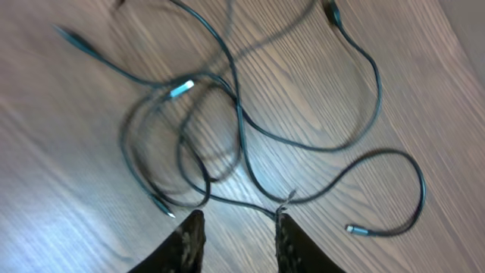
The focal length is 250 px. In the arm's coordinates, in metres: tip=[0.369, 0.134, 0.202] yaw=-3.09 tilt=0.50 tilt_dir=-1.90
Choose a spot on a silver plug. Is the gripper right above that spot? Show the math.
Silver plug: pixel (356, 228)
Where the gripper would land: (207, 165)
Offset right in the picture ≈ 0.205 m
Offset up in the picture ≈ -0.089 m
Picture right, in the arm's axes = (cos(yaw), sin(yaw)) = (cos(-3.09), sin(-3.09)) = (-0.999, -0.052)
Picture up, in the arm's axes = (-sin(yaw), cos(yaw)) = (0.052, -0.999)
Move = offset right · picture right + offset up · picture up = 0.205 · (-0.999, -0.052) + (-0.089) · (0.052, -0.999) = (-0.209, 0.078) m
New position = tip + move = (0.369, 0.134) + (-0.209, 0.078) = (0.160, 0.212) m
Length of the move = √((-0.209)² + 0.078²) = 0.223 m
Lined up (within 0.02 m)? 0.223 ≥ 0.02, so no
